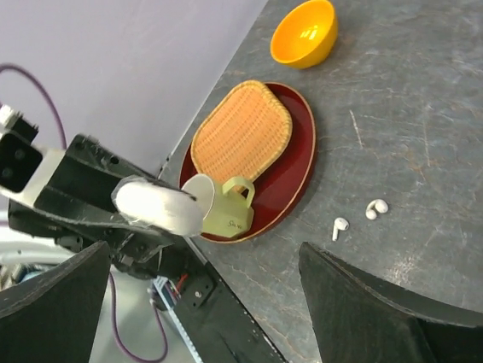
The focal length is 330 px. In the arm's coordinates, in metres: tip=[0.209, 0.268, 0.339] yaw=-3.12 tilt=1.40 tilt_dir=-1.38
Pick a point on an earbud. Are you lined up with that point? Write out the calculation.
Earbud: pixel (377, 205)
Spot straight below the gripper: (411, 319)
Error right in the picture ~ -0.001 m
Error up in the picture ~ 0.133 m
Picture right, in the arm's axes = (cos(yaw), sin(yaw)) = (cos(-3.12), sin(-3.12)) = (-1.000, -0.022)
Picture up, in the arm's axes = (-sin(yaw), cos(yaw)) = (0.022, -1.000)
Move = error right * picture right + error up * picture up = -0.001 * (-1.000, -0.022) + 0.133 * (0.022, -1.000) = (0.004, -0.133) m
Goal = tip + move = (0.209, 0.268) + (0.004, -0.133) = (0.213, 0.135) m
Distance to move = sqrt(0.004**2 + (-0.133)**2) = 0.133 m
Lined up (within 0.02 m)? 0.133 >= 0.02, so no
